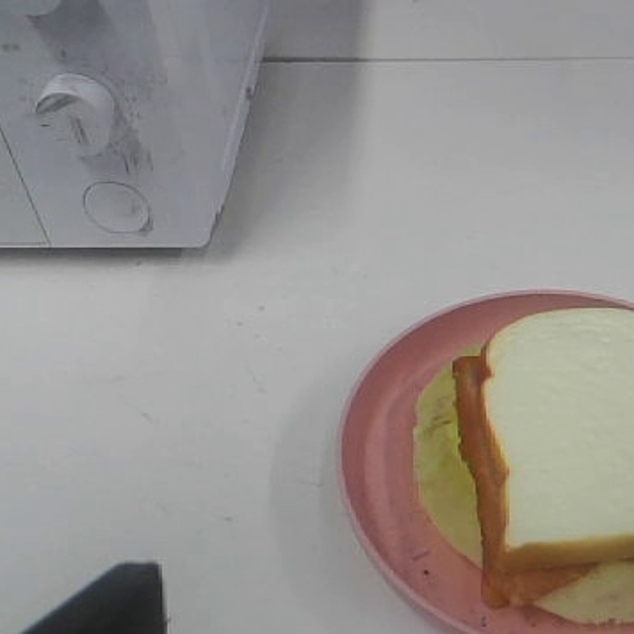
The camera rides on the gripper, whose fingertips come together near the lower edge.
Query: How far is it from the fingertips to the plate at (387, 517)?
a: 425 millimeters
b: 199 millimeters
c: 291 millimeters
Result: c
